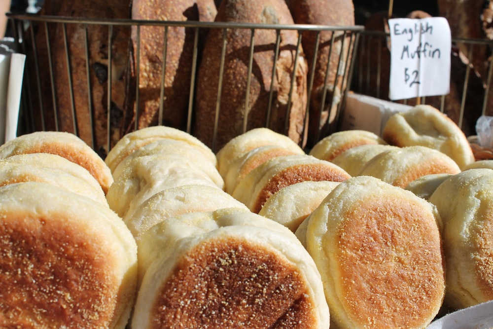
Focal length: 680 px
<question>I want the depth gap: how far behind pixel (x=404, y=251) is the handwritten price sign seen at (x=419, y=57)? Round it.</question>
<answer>around 33 centimetres</answer>
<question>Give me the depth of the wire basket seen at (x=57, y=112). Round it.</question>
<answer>around 84 centimetres</answer>
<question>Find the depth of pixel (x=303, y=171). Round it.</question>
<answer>around 63 centimetres</answer>
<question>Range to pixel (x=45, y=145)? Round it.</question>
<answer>around 66 centimetres</answer>
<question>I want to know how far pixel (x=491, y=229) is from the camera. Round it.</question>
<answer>around 56 centimetres</answer>
